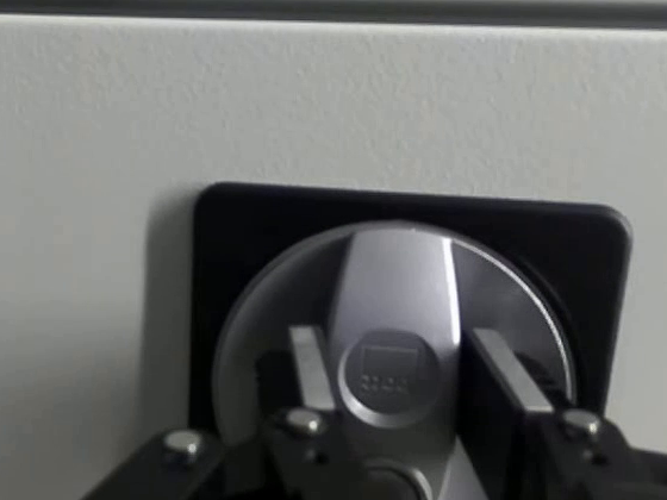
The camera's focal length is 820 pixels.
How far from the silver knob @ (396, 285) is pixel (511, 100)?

4.5cm.

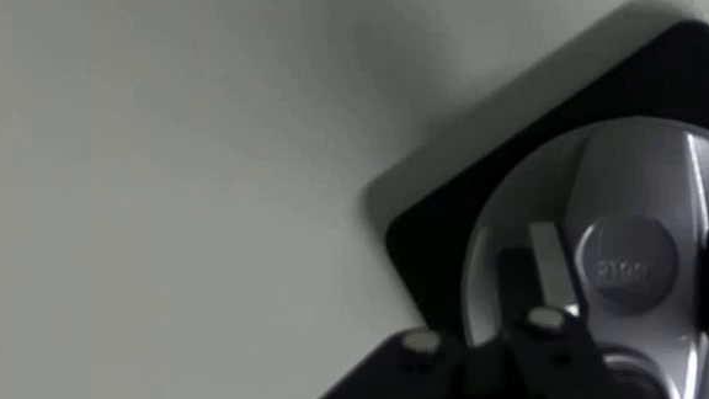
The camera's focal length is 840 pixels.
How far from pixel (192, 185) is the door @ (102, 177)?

3.1cm.

